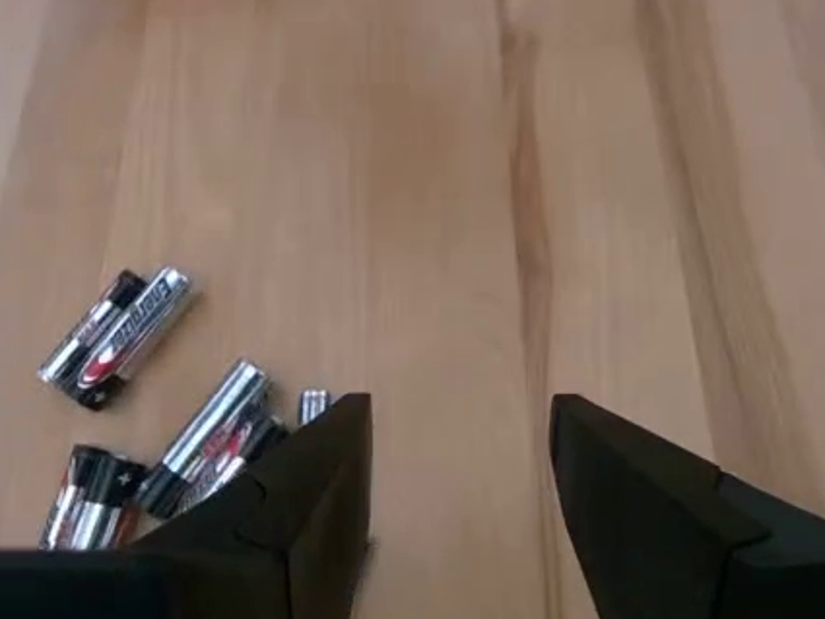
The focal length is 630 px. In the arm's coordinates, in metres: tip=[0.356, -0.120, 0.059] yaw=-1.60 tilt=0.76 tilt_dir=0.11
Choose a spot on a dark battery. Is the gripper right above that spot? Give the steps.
Dark battery: pixel (105, 513)
Going straight down, the gripper lands at: (485, 479)
Gap right in the image ≈ -0.104 m
Gap up in the image ≈ -0.009 m
Image right, in the arm's axes = (cos(yaw), sin(yaw)) = (cos(-1.60), sin(-1.60)) = (-0.029, -1.000)
Image up, in the arm's axes = (-sin(yaw), cos(yaw)) = (1.000, -0.029)
Move = gap right · image right + gap up · image up = -0.104 · (-0.029, -1.000) + (-0.009) · (1.000, -0.029) = (-0.006, 0.104) m
Target = tip + move = (0.356, -0.120) + (-0.006, 0.104) = (0.350, -0.016) m
Distance to move = √((-0.006)² + 0.104²) = 0.104 m
Lined up (within 0.02 m)? 0.104 ≥ 0.02, so no
